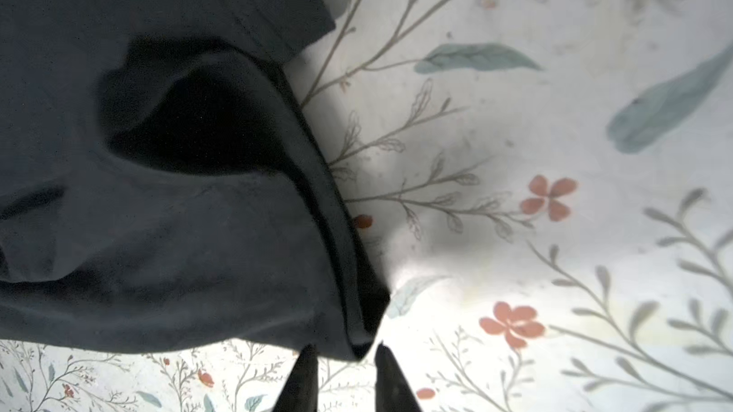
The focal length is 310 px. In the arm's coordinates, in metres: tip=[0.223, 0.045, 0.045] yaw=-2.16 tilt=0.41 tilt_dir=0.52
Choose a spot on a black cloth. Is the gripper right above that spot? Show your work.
Black cloth: at (88, 7)
Where the gripper would land: (373, 297)
Gap right in the picture ≈ -0.099 m
Gap up in the picture ≈ 0.103 m
Picture right, in the arm's axes = (cos(yaw), sin(yaw)) = (cos(-2.16), sin(-2.16)) = (-0.556, -0.831)
Picture up, in the arm's axes = (-sin(yaw), cos(yaw)) = (0.831, -0.556)
Move = gap right × picture right + gap up × picture up = -0.099 × (-0.556, -0.831) + 0.103 × (0.831, -0.556) = (0.141, 0.025) m
Target = tip + move = (0.223, 0.045) + (0.141, 0.025) = (0.364, 0.070) m
Length of the move = √(0.141² + 0.025²) = 0.143 m
Lined up (within 0.02 m)? 0.143 ≥ 0.02, so no
